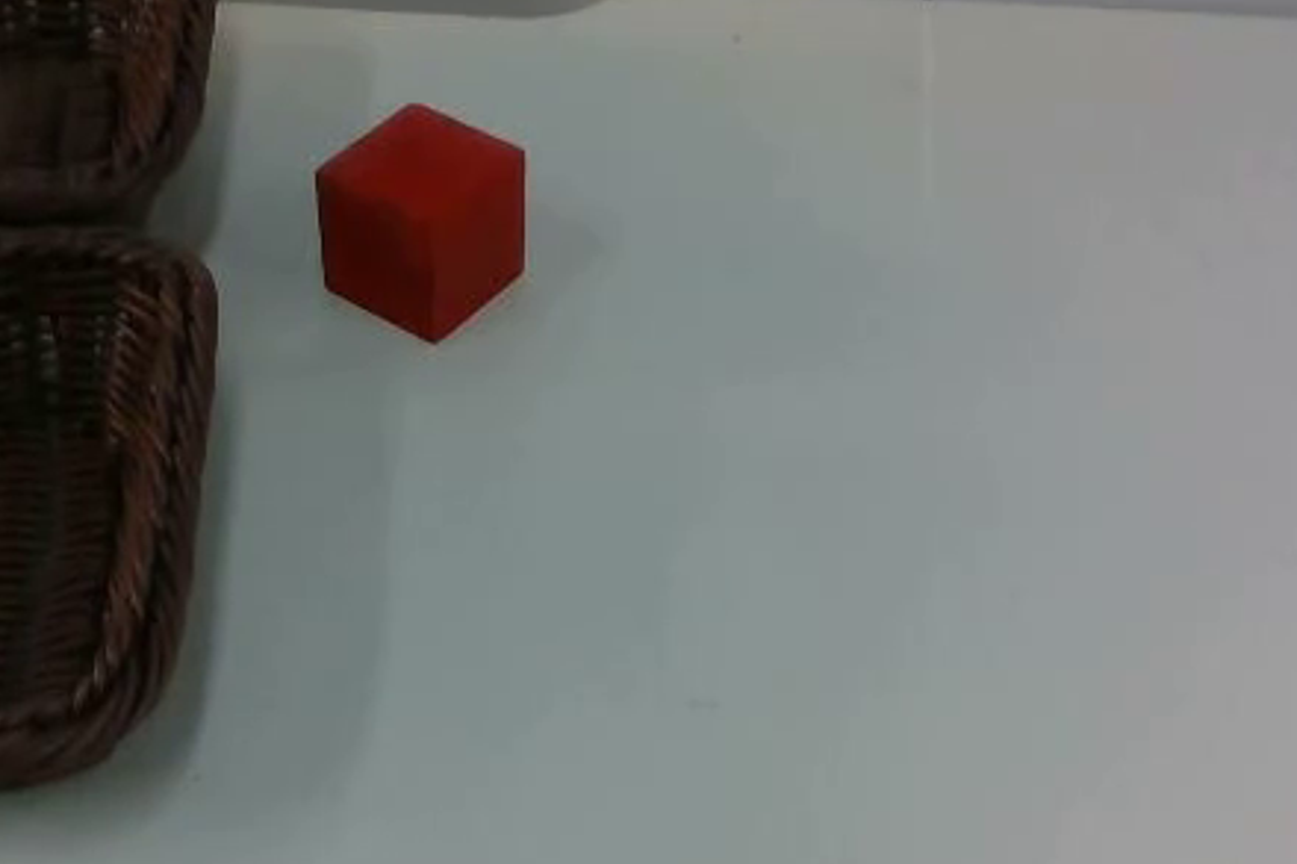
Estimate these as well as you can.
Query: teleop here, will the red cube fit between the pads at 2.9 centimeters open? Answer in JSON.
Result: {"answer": false}
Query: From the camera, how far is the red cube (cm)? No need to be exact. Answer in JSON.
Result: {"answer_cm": 56}
